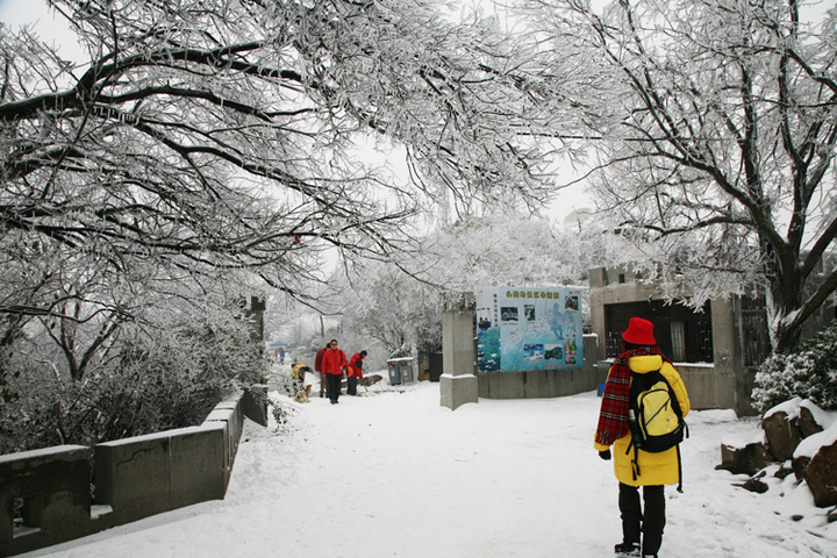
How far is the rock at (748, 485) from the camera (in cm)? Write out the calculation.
Opposite edges: (733, 483), (766, 491)
Actual size ~ 35.6 cm
Apparent size = sqrt((766 - 733)**2 + (491 - 483)**2) = 34 px
Focal length ~ 520 px
Distance from the camera = focal length * actual size / apparent size = 520 * 35.6 / 34 = 544.5 cm
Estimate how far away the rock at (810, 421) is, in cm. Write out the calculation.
Opposite edges: (803, 404), (803, 437)
Actual size ~ 34.5 cm
Apparent size = 437 - 404 = 33 px
Distance from the camera = focal length * actual size / apparent size = 520 * 34.5 / 33 = 543.6 cm
